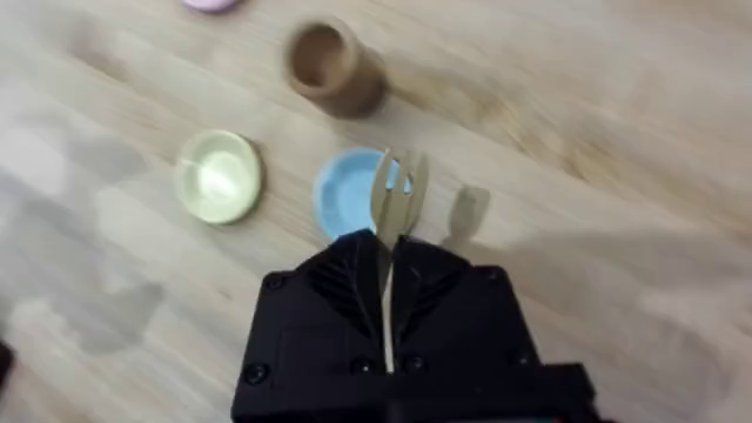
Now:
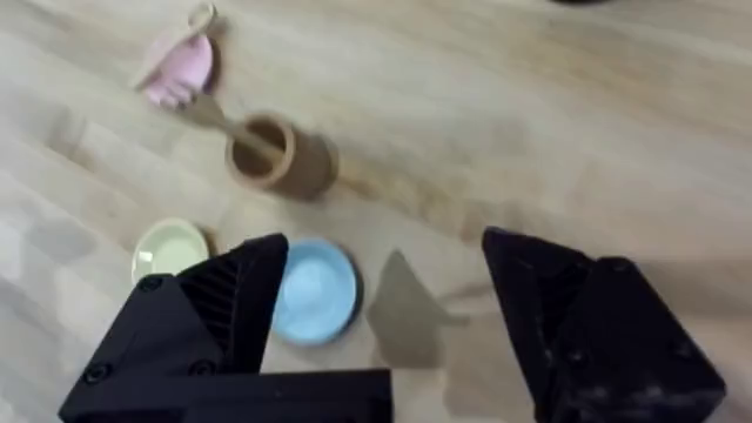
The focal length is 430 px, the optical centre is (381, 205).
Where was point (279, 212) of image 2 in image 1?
[332, 124]
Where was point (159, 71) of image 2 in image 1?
out of view
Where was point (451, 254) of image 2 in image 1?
[507, 162]
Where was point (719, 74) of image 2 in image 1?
out of view
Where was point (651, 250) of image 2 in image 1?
[707, 156]
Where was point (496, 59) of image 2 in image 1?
out of view
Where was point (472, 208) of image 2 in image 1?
[530, 116]
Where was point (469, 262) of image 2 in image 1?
[530, 171]
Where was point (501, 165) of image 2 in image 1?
[561, 72]
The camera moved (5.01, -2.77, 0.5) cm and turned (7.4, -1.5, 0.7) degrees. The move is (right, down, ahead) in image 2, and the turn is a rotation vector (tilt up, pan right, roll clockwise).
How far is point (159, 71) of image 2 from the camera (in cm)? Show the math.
Match in image 1: out of view, so can't triangulate
Depth by eye ≈ 40.6 cm
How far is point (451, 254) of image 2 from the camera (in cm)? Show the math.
Match in image 1: (507, 162)
Lens distortion: small
Corrected for the turn = (507, 162) rotated by (-7.4, 1.5, -0.7) degrees = (518, 216)
Disparity in x = 518 − 451 = 67 px
Pixels from centre = 518 − 381 = 137 px
Depth = (focal length × move right − pixels from centre × move ahead) ÷ disparity = (430 × 5.01 − 137 × 0.5) ÷ 67 = (2154.3 − 68.5) ÷ 67 = 2085.8 ÷ 67 = 31.1 cm
